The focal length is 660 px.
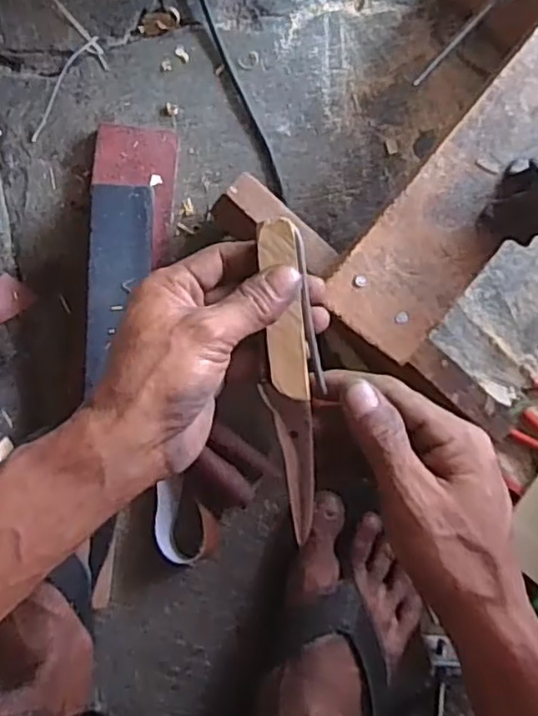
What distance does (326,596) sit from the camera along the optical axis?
579 mm

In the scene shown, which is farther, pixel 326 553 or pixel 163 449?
pixel 326 553

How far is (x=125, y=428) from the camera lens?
1.029 ft

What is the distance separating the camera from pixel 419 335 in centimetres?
48.8

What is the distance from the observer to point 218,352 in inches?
12.90

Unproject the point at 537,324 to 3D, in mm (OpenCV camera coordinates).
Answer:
(229, -40, 633)

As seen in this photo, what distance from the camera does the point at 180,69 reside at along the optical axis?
1.822ft

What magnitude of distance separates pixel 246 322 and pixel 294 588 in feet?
1.024

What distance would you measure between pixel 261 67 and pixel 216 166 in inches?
3.97

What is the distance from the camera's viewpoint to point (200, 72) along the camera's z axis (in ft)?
1.830

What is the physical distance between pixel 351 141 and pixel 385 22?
0.381ft

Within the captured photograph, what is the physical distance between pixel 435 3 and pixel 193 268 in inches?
16.12

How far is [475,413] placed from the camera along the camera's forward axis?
533 millimetres

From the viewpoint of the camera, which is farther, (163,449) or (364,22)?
(364,22)

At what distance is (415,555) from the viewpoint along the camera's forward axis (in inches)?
14.01

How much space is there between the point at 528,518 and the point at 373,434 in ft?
1.042

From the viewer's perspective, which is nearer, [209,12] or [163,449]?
[163,449]

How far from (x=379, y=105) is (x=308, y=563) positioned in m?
0.397

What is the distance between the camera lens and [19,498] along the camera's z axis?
310mm

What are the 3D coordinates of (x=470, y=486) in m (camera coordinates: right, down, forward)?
(0.093, 0.056, 0.358)

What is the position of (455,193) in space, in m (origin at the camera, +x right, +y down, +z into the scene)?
(0.129, -0.124, 0.486)
